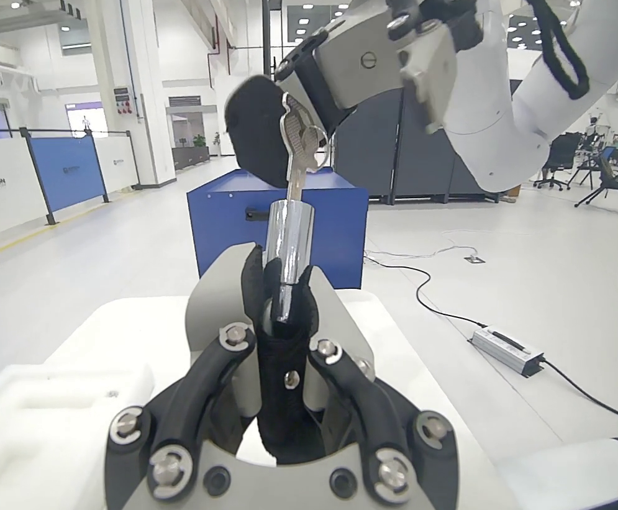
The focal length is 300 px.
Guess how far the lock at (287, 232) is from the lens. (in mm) 126 mm
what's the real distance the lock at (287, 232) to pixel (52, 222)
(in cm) 473.1 cm
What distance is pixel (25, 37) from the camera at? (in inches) 183.0 in
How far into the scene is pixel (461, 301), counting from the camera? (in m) 1.862 m
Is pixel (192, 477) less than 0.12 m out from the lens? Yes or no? Yes
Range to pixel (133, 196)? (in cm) 523.1 cm
